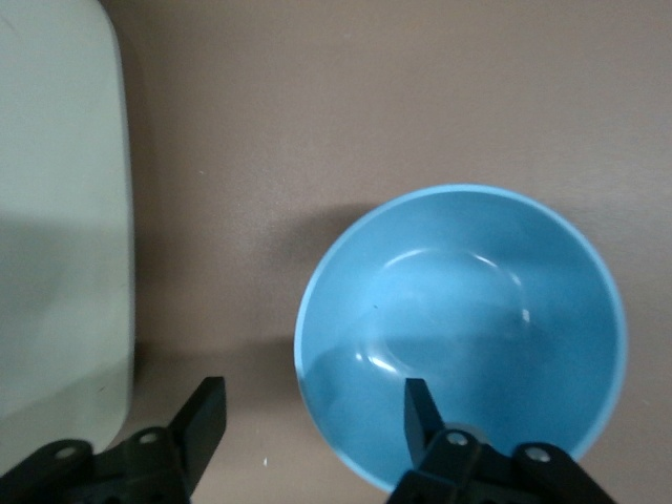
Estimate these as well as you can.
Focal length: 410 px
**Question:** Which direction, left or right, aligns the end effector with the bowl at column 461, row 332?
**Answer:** Right

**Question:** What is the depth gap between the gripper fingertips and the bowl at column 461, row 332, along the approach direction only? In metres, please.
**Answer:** 0.049 m

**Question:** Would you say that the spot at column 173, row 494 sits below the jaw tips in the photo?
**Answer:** Yes

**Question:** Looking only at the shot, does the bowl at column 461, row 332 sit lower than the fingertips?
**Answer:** No

